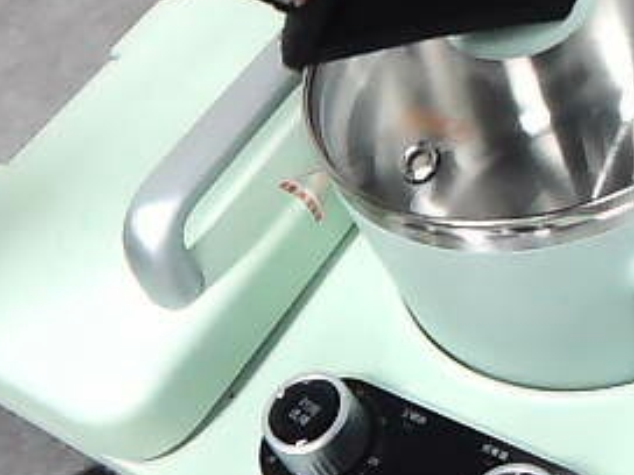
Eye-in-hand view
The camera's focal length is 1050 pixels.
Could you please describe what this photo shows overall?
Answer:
The photo looks down on a mint-green appliance with a pot-like vessel that has a shiny metal interior. A silvery handle is on the left, and a black control panel with knobs is at the bottom. A black object reaches in at the top, and a grey surface shows at the left edge.
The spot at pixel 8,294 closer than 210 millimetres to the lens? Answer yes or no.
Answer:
No.
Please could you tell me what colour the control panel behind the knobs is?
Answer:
The control panel is black.
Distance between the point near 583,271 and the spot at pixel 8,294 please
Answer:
Best guess: 248 millimetres.
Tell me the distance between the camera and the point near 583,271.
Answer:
About 297 millimetres from the camera.
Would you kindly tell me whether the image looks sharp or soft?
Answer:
The image is rather soft, and small markings are hard to read.
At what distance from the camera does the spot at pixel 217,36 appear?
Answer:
That's 500 millimetres.
